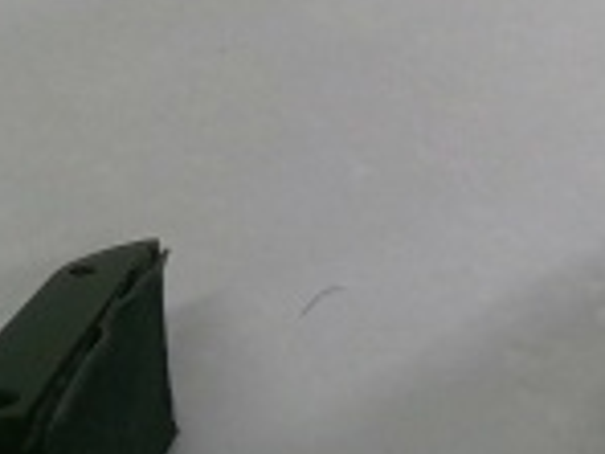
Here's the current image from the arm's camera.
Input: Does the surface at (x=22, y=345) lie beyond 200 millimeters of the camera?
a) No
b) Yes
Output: a
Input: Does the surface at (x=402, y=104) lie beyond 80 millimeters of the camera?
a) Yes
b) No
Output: a
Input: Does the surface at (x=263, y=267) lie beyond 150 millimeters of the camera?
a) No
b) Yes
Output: a
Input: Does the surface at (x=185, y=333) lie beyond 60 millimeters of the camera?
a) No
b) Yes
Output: b
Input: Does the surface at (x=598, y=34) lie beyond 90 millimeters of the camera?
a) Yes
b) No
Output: a
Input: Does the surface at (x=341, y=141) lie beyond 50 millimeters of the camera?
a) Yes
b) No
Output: a
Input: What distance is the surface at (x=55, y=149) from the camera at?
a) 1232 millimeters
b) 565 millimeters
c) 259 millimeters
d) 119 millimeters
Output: d
